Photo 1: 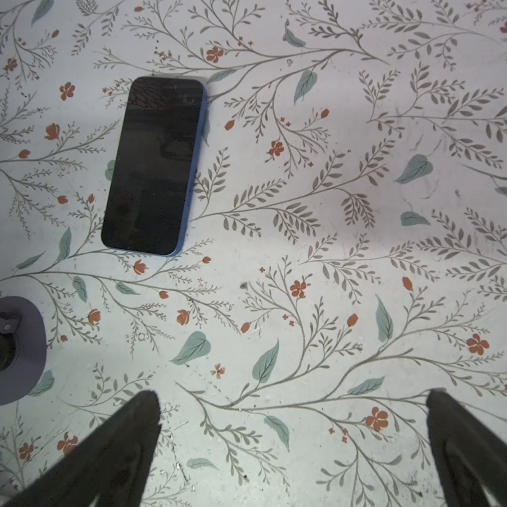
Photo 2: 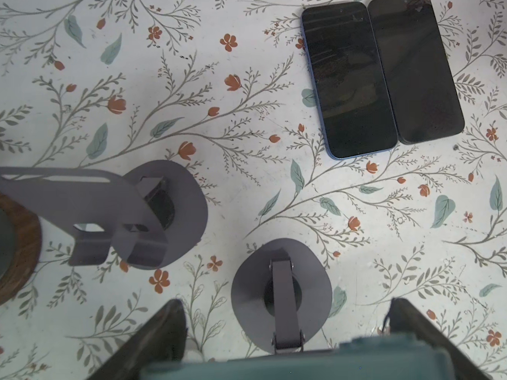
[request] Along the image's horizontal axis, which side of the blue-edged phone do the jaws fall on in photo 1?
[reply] Right
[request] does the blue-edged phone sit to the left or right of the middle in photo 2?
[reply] Right
